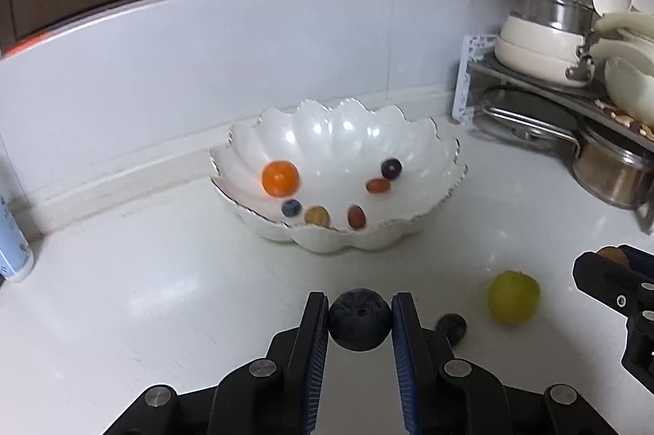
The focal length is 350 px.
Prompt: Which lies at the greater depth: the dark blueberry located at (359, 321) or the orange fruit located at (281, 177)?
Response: the orange fruit

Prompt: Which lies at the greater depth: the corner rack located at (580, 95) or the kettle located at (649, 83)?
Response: the corner rack

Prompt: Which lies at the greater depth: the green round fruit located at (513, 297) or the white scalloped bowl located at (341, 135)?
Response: the white scalloped bowl

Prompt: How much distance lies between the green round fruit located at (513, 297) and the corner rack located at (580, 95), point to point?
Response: 351 millimeters

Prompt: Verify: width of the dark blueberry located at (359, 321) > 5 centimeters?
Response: no

